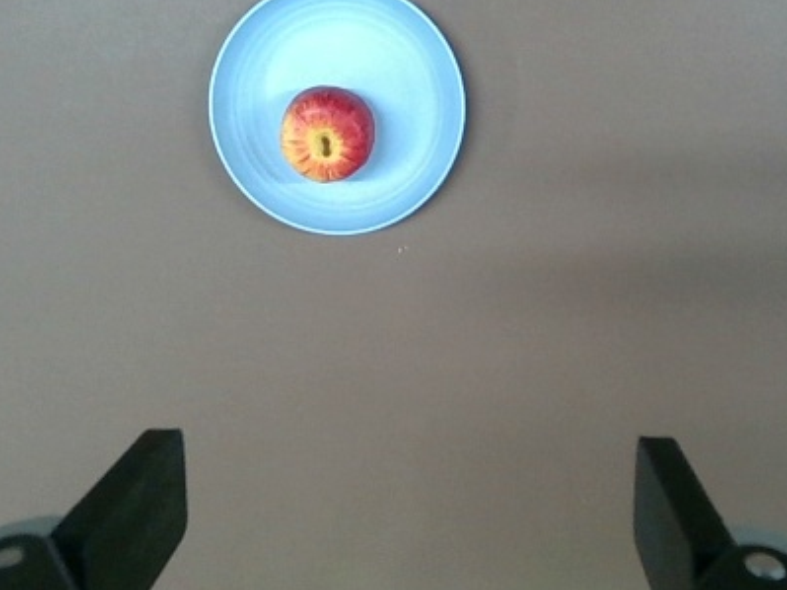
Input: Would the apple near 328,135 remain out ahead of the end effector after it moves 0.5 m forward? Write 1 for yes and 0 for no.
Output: 0
